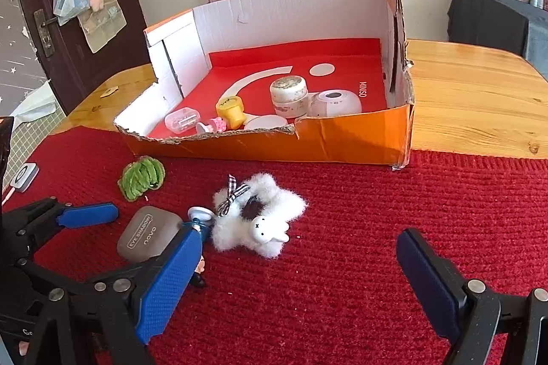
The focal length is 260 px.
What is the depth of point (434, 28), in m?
1.078
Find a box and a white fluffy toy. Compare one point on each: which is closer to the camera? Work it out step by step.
Box: pixel (342, 18), depth ≈ 30.0 cm
White fluffy toy: pixel (262, 235), depth ≈ 14.3 cm
Comparison: 14.3 < 30.0
Answer: white fluffy toy
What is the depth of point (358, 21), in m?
0.297
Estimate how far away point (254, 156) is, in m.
0.206
